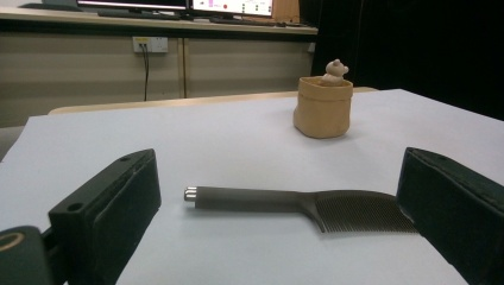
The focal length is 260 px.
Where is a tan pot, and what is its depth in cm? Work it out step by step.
Position in the image: (322, 109)
Edge pixels: (297, 105), (350, 110)
Size in pixels = √((350 - 297)² + (110 - 105)²) = 53 px
Physical size ≈ 7.7 cm
Distance from the camera = focal length · physical size / size in pixels = 260 · 7.7 / 53 = 37.8 cm
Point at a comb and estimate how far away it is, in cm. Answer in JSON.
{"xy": [344, 210], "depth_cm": 23.3}
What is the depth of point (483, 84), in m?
0.862
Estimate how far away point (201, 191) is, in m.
0.225
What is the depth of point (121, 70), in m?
1.299
